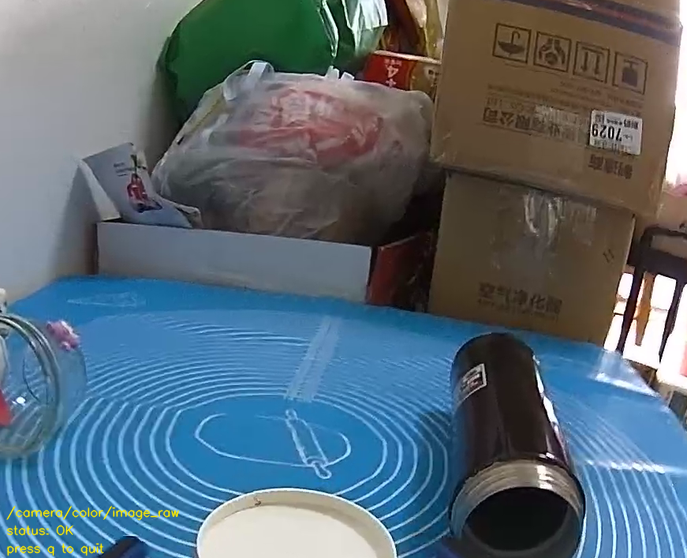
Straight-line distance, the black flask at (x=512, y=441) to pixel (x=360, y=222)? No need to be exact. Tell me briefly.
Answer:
That's roughly 0.52 m.
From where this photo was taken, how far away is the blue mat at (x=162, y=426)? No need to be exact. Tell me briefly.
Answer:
The blue mat at (x=162, y=426) sits about 0.35 m away.
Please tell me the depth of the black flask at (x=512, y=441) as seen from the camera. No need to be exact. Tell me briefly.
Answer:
Approximately 0.26 m.
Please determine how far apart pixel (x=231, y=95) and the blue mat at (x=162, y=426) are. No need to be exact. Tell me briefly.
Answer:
That's roughly 0.57 m.
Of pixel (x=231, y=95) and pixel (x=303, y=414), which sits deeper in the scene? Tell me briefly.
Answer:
Pixel (x=231, y=95) is further away.
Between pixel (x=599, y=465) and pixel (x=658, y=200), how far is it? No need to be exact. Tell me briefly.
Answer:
Somewhere around 0.35 m.
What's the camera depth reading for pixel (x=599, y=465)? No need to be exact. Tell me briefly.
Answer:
Pixel (x=599, y=465) sits about 0.37 m away.
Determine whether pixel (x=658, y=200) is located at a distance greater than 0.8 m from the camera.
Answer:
no
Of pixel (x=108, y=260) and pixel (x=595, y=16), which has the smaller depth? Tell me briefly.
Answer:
Pixel (x=595, y=16), I think.
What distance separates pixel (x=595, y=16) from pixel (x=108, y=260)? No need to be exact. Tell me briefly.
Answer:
That's roughly 0.66 m.
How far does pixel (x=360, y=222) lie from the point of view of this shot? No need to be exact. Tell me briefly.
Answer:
The camera is 0.75 m from pixel (x=360, y=222).
